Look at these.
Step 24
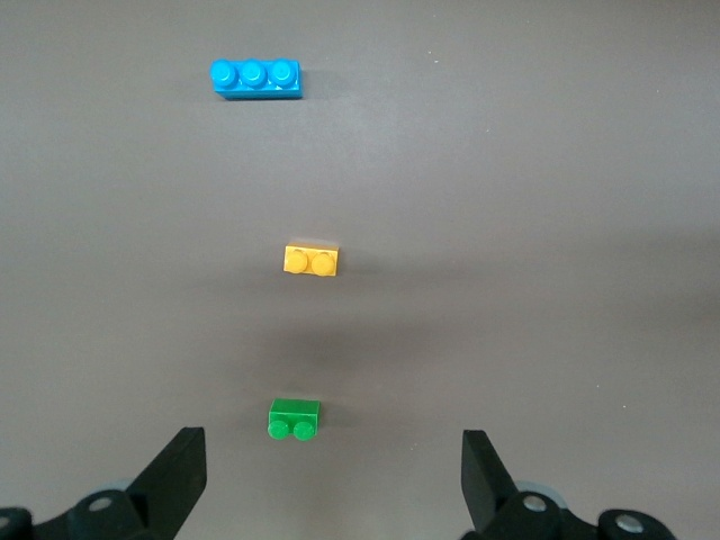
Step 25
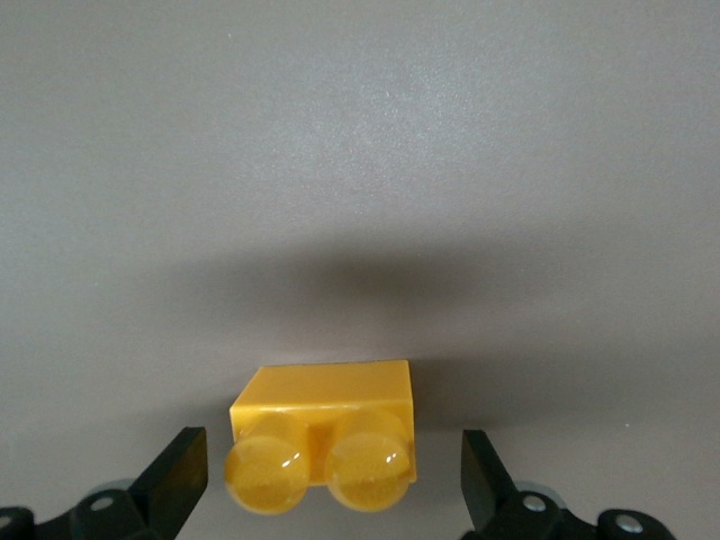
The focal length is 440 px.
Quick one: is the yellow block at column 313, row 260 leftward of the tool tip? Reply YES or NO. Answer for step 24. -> YES.
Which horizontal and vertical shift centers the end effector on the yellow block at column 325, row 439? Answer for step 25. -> Left by 2 mm, then up by 8 mm.
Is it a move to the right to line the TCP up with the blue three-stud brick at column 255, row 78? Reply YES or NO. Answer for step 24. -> NO.
